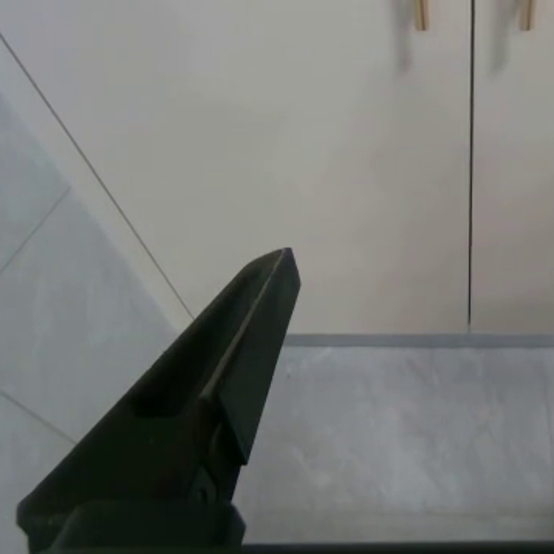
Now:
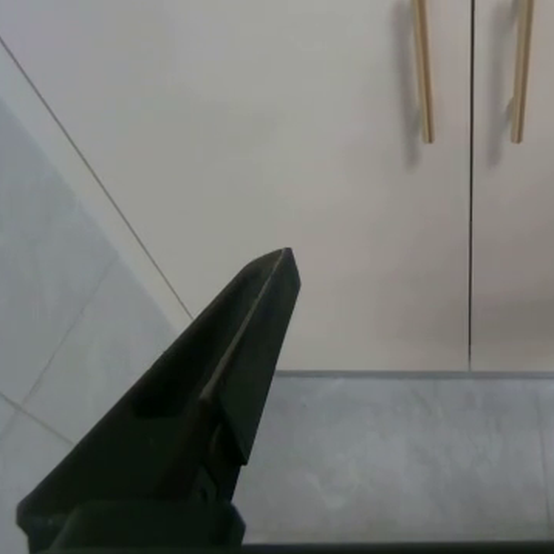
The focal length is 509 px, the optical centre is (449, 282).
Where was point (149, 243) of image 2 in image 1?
[103, 175]
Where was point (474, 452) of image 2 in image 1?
[474, 425]
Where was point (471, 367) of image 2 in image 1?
[470, 330]
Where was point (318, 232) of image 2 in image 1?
[295, 160]
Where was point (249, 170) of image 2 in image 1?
[212, 78]
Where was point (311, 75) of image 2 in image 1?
out of view
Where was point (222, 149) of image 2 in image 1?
[178, 48]
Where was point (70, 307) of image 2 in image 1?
[6, 241]
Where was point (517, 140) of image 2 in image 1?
[525, 29]
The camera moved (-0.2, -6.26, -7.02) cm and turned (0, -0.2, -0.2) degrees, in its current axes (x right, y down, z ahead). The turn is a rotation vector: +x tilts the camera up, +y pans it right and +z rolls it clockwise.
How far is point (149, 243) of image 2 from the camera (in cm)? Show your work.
In image 1: (103, 175)
Lens distortion: small
With the camera's turn undone = (103, 175) rotated by (0, 0.2, 0.2) degrees = (106, 174)
Shift in y = 174 - 243 = -69 px
Pixels from centre = 174 - 282 = -108 px
Depth = (focal length · move down - pixels from centre · move ahead) / shift = (509 · (-6.26) - (-108) · (-7.02)) / (-69) = (-3186.34 - 758.16) / (-69) = -3944.5 / (-69) = 57.2 cm
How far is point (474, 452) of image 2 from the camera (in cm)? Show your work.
In image 1: (474, 425)
Lens distortion: small
With the camera's turn undone = (474, 425) rotated by (0, 0.2, 0.2) degrees = (475, 425)
Shift in y = 425 - 452 = -27 px
Pixels from centre = 425 - 282 = 143 px
Depth = (focal length · move down - pixels from centre · move ahead) / shift = (509 · (-6.26) - 143 · (-7.02)) / (-27) = (-3186.34 - (-1003.86)) / (-27) = -2182.48 / (-27) = 80.8 cm
